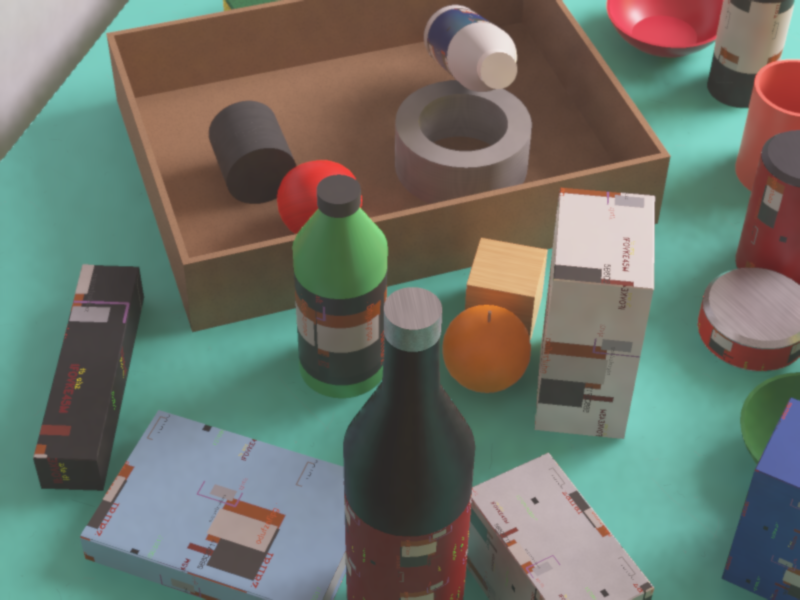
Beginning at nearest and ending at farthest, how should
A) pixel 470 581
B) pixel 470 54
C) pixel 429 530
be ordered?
pixel 429 530 → pixel 470 581 → pixel 470 54

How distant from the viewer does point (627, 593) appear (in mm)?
913

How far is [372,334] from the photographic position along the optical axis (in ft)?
3.544

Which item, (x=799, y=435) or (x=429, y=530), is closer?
(x=429, y=530)

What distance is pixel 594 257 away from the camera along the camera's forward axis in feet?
3.276

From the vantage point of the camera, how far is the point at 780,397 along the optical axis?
3.601 ft

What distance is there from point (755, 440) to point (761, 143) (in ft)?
0.949

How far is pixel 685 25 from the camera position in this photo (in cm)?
144.0

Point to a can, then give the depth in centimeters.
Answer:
(752, 319), 113.1 centimeters

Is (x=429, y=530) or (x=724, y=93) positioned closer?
(x=429, y=530)

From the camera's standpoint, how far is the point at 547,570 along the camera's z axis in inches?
36.36

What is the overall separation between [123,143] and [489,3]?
0.371 metres

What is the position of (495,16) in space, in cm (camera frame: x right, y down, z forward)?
(9.1, -27.1, 142.5)

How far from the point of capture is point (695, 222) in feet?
4.118

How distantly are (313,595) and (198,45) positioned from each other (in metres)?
0.572

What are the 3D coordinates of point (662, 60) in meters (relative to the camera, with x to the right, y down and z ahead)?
(0.248, -0.226, 1.408)

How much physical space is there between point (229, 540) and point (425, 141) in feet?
1.334

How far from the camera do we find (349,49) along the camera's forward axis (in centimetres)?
139.6
